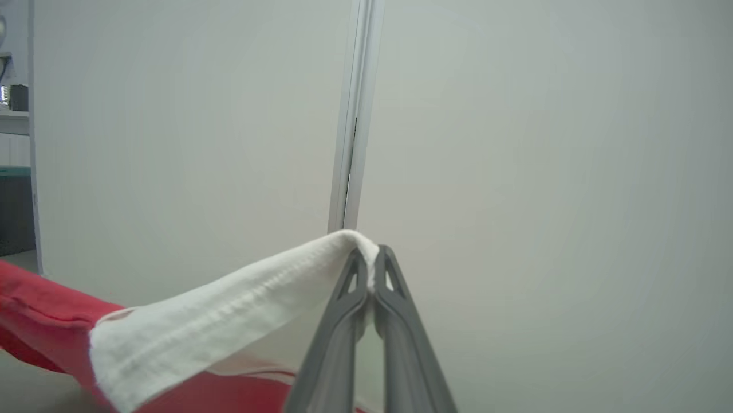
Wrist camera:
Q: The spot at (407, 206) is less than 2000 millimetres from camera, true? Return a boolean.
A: True
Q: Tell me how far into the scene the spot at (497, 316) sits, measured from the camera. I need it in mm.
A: Somewhere near 613 millimetres.
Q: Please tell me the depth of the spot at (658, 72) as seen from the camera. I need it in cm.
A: Looks like 49 centimetres.
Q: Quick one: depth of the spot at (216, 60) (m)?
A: Maybe 0.69 metres.
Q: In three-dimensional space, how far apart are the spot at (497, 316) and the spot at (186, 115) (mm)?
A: I get 901 millimetres.
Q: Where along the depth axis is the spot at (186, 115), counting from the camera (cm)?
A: 72 centimetres from the camera.
